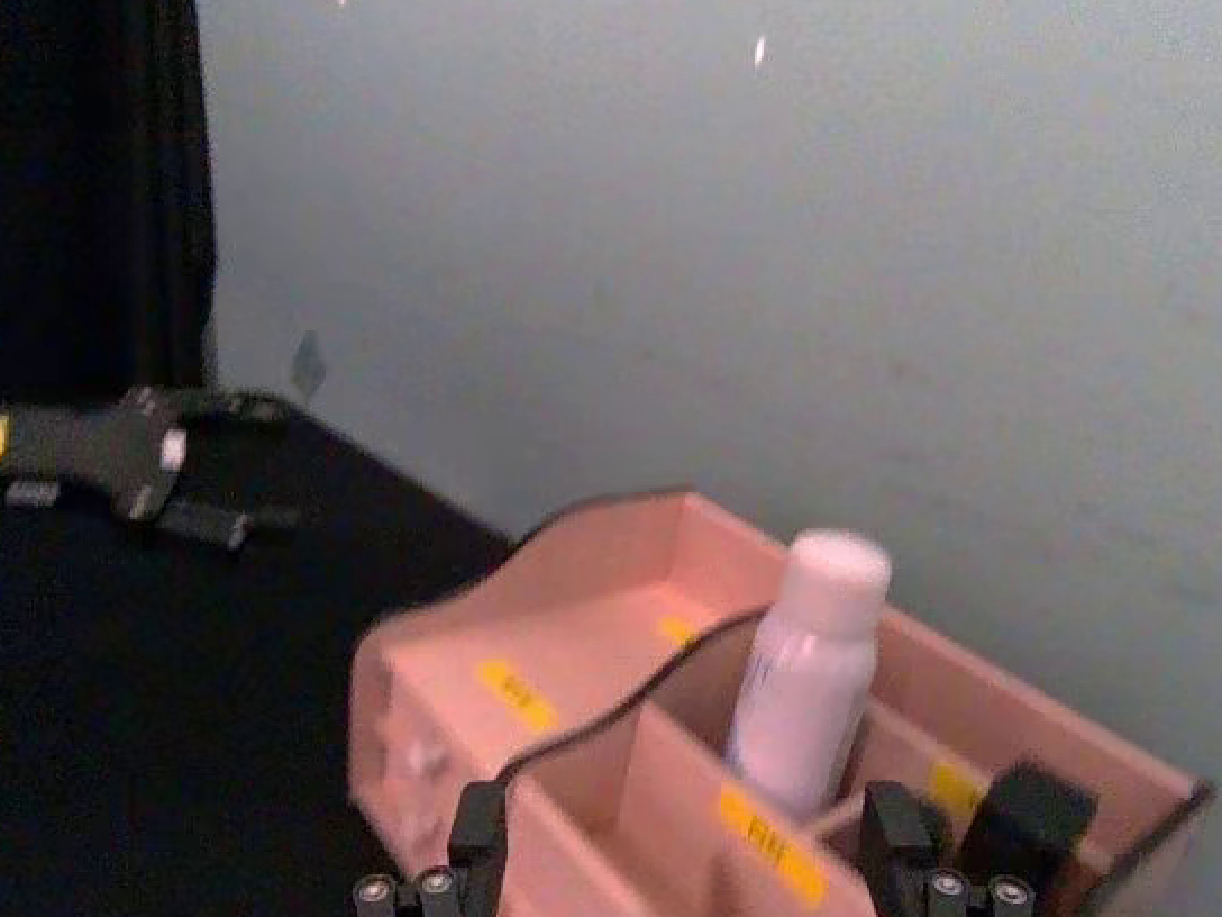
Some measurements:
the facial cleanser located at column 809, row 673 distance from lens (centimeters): 29.7
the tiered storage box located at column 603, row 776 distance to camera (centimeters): 35.1
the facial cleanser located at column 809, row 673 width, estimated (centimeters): 4.2
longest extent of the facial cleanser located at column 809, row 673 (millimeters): 100
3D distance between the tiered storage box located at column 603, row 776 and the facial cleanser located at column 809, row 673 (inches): 4.0
